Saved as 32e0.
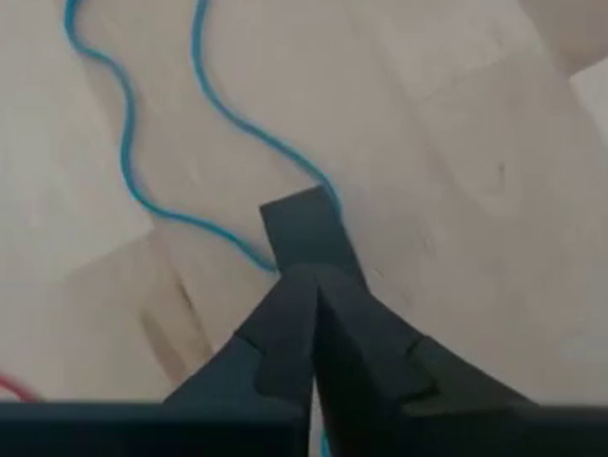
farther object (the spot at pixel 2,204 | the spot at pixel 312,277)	The spot at pixel 2,204.
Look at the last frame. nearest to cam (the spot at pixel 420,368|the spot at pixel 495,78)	The spot at pixel 420,368.
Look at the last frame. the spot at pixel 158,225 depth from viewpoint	18 cm.
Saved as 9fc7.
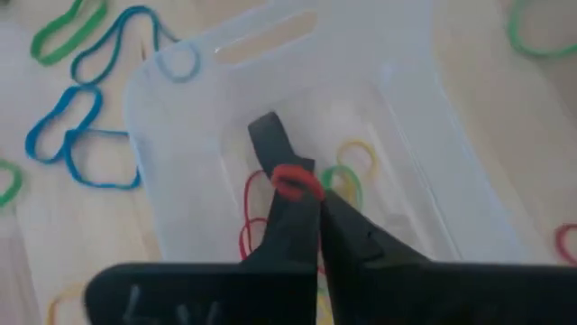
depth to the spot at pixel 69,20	24 cm.
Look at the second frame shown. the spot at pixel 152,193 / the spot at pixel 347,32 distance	18 cm.
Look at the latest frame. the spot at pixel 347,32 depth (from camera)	20 cm.
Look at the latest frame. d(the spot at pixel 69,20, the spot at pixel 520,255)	37 cm.
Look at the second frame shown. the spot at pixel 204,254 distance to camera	20 cm.
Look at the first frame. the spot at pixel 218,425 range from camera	3 cm.
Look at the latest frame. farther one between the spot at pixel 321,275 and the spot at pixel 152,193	The spot at pixel 152,193.
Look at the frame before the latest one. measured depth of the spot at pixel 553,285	17 cm.
